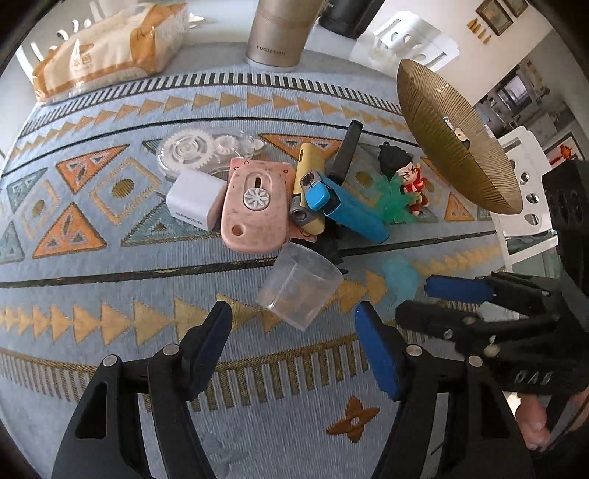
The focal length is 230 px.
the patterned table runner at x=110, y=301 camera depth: 4.1 inches
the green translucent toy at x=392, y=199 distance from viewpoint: 6.9 inches
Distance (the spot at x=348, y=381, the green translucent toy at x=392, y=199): 5.8 inches
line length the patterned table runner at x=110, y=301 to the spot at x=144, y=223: 2.2 inches
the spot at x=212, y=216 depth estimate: 4.7 inches
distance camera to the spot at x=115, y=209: 4.8 inches
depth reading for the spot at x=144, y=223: 4.9 inches
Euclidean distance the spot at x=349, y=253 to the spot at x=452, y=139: 5.9 inches
